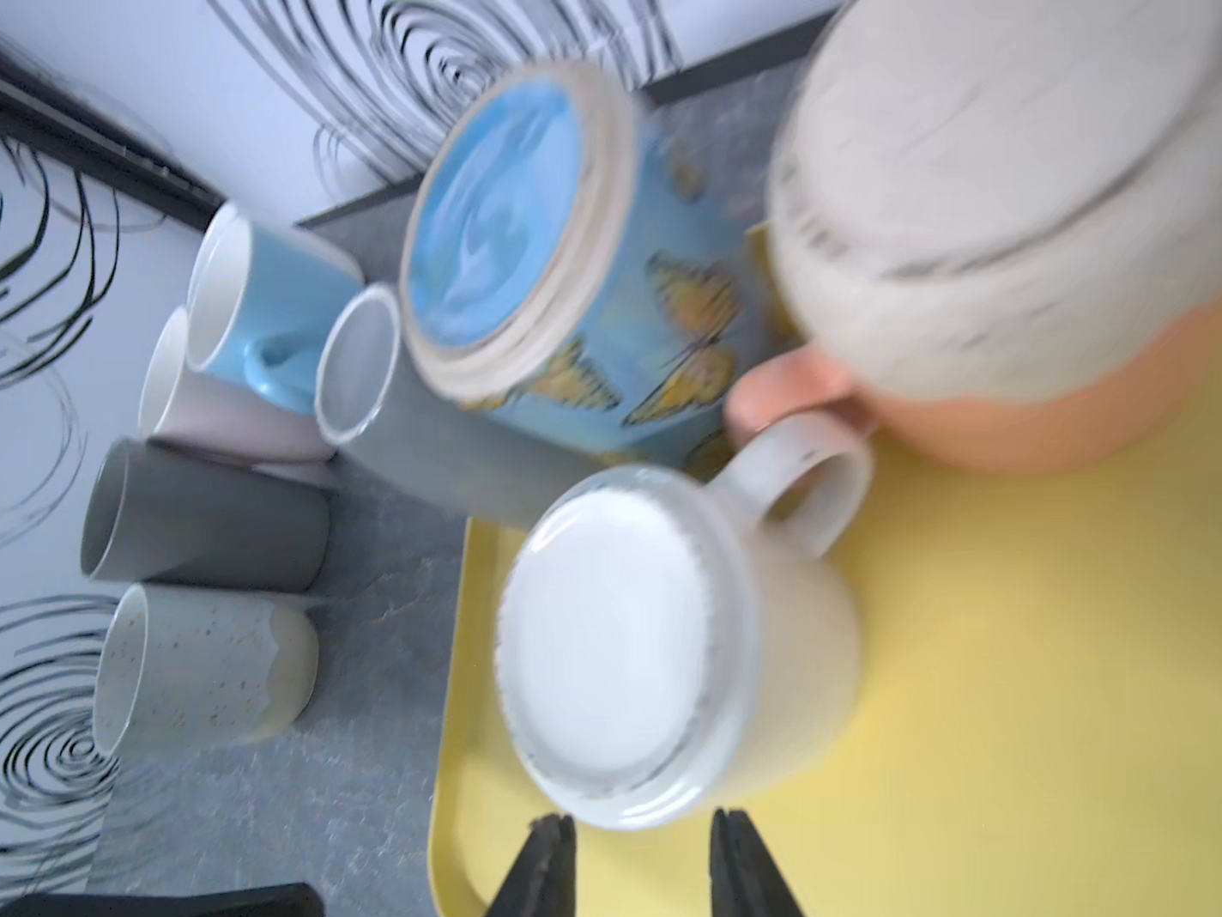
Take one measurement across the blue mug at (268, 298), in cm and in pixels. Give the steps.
Actual span ≈ 8.4 cm
Edge pixels: (236, 382), (295, 229)
Span in pixels = √((295 − 236)² + (382 − 229)²) = 164 px
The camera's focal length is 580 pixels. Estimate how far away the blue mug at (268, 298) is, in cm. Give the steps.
Distance = focal length × actual span ÷ span in pixels = 580 × 8.4 ÷ 164 = 29.7 cm
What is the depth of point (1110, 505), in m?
0.149
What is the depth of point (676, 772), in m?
0.120
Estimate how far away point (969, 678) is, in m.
0.160
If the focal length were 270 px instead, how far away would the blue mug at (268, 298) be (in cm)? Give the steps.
Distance = focal length × actual span ÷ span in pixels = 270 × 8.4 ÷ 164 = 13.8 cm
